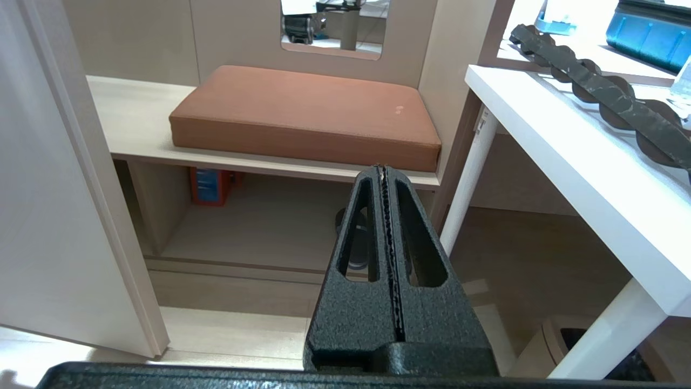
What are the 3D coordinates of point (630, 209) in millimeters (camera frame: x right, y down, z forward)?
(266, 12, 319)

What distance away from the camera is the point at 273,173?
863mm

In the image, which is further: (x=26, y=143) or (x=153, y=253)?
(x=153, y=253)

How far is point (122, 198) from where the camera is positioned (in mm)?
626

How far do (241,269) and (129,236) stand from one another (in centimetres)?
45.7

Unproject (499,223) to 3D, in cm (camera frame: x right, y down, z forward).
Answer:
(64.6, 11.3, 145.4)

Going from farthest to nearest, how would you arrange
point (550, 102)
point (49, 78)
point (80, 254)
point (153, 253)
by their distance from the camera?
point (153, 253), point (80, 254), point (550, 102), point (49, 78)

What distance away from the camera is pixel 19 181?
576 mm

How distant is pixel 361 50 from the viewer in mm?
1171

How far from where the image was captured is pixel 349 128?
2.854ft

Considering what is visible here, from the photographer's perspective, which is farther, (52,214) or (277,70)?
(277,70)

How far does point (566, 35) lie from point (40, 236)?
4.734ft

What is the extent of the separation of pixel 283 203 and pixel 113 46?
2.530 feet

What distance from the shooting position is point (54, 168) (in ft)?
1.80

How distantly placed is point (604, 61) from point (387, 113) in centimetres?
52.4

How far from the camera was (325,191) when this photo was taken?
52.80 inches

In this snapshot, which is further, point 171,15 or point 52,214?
point 171,15

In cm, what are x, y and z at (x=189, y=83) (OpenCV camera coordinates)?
(-55.4, -40.1, 121.6)

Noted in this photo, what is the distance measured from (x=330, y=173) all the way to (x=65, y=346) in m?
0.80

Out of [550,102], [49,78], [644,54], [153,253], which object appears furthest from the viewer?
[153,253]

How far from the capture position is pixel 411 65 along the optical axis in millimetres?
1178

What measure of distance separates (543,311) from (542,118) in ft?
2.80

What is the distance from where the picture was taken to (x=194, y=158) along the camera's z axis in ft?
2.78
